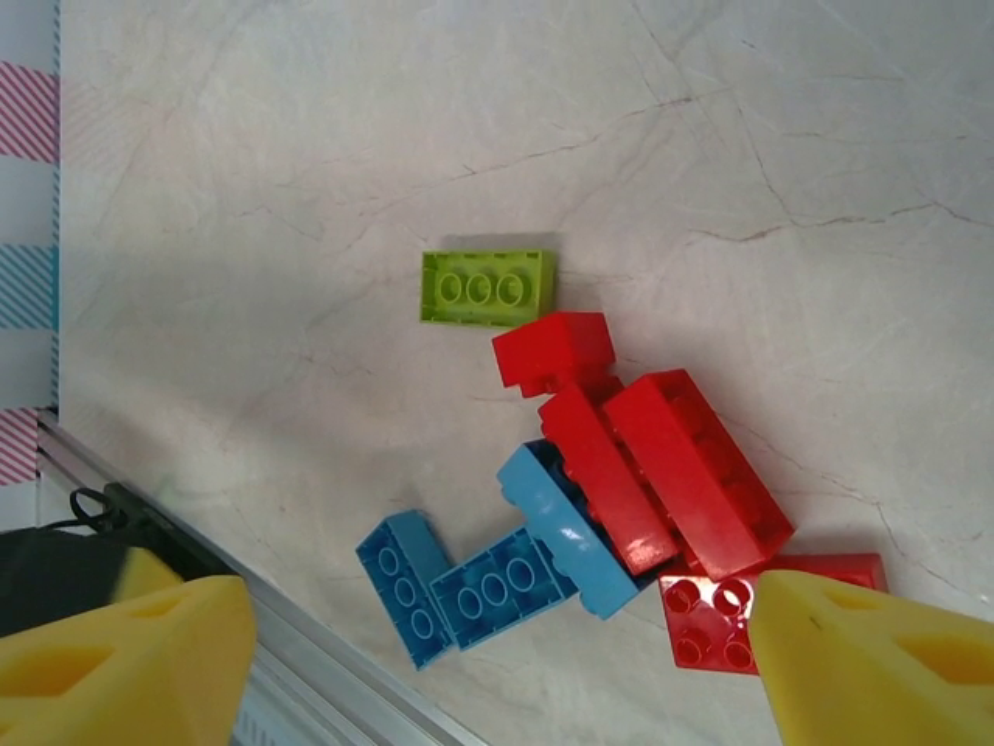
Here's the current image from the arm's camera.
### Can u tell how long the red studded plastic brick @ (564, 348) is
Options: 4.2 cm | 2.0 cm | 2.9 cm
4.2 cm

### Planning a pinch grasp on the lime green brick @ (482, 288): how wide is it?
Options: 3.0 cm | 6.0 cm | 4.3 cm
3.0 cm

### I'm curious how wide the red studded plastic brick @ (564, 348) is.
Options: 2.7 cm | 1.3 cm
2.7 cm

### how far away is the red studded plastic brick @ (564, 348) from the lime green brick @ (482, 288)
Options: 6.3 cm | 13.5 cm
6.3 cm

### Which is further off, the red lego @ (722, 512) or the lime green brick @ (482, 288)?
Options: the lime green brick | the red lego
the lime green brick

